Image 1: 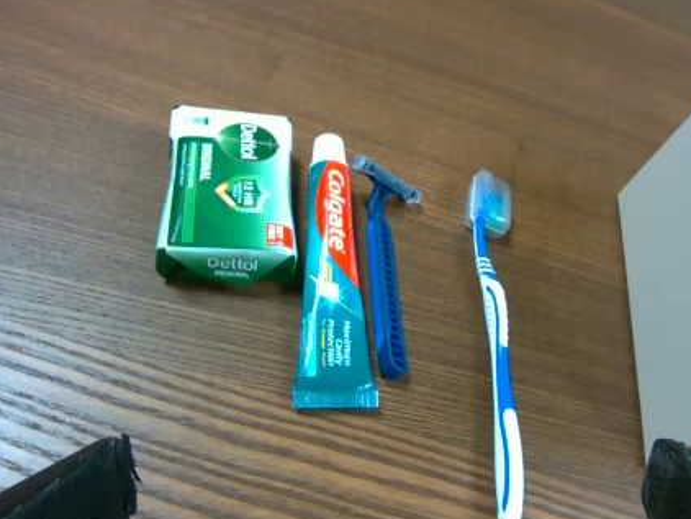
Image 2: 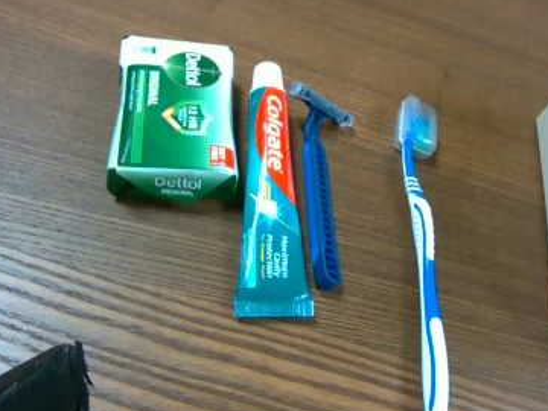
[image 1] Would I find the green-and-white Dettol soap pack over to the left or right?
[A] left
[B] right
[A]
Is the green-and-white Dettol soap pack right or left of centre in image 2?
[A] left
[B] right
[A]
